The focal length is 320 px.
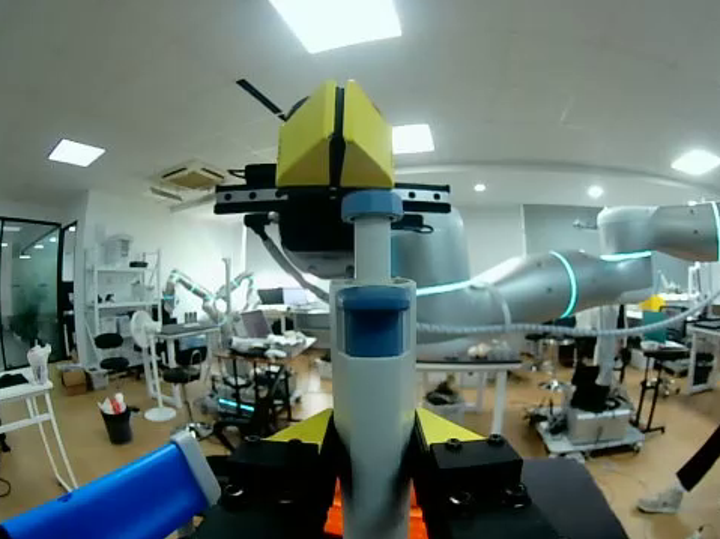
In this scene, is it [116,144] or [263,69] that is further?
[116,144]

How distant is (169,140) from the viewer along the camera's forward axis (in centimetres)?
257.7

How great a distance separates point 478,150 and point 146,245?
4.884 meters

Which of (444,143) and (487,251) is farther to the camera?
(487,251)

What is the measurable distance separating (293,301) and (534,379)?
13.919ft

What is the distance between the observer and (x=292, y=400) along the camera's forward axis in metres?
2.970

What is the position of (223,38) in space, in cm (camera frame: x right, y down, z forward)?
(-83.3, -141.8, 142.3)

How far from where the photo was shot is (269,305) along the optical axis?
5830 millimetres

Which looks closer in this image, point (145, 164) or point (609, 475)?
point (609, 475)

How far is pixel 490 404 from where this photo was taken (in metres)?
2.694

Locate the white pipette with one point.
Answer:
[373,350]

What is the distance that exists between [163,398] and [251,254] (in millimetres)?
3958

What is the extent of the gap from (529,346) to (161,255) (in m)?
6.120

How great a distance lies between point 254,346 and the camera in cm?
196.0

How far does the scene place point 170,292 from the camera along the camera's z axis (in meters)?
2.451

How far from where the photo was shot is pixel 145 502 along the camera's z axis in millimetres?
157

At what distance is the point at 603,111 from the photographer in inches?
75.20

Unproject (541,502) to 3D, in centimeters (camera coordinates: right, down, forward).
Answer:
(33.7, 42.8, 40.1)
